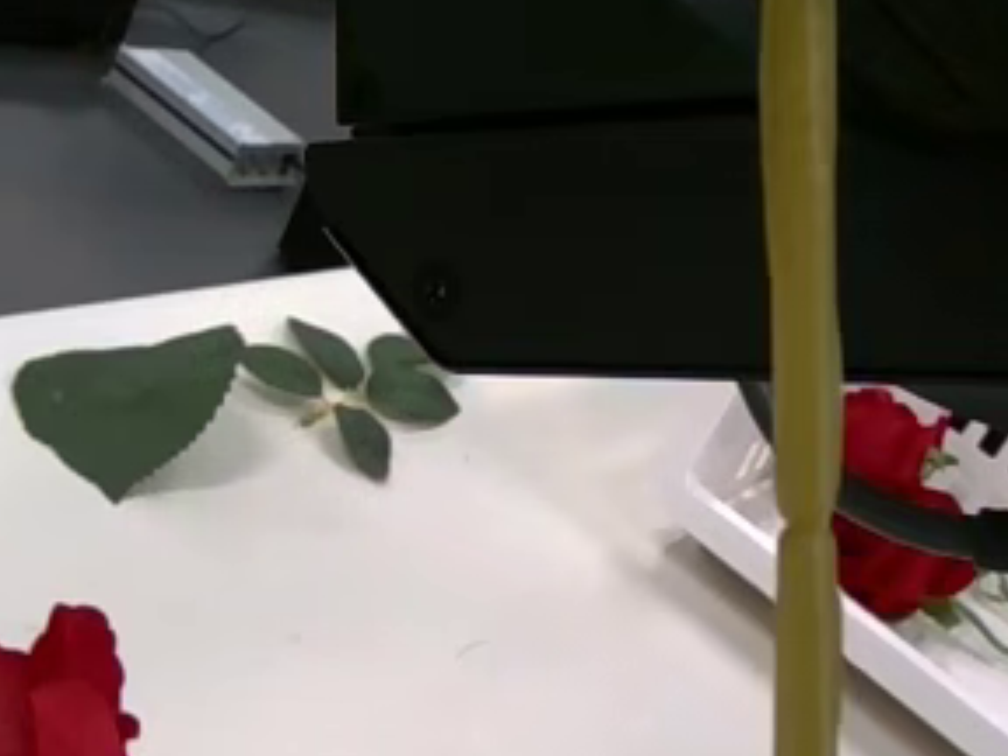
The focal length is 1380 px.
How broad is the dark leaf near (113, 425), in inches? about 2.6 in
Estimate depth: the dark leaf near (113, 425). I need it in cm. about 52.4 cm
